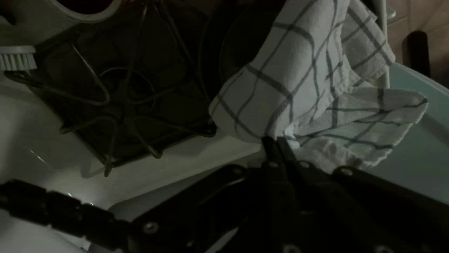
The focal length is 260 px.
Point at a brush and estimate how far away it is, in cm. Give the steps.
Position in the image: (17, 58)
Edge pixels: (17, 45), (18, 70)
Size in the image = sqrt((18 - 17)**2 + (70 - 45)**2) = 25 px
Actual size ~ 3.0 cm
Distance from the camera = focal length * actual size / size in the image = 260 * 3.0 / 25 = 31.2 cm
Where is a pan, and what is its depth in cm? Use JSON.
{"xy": [242, 42], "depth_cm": 30.4}
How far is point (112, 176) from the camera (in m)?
0.470
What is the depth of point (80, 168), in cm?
45.3
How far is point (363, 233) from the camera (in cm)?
7.4
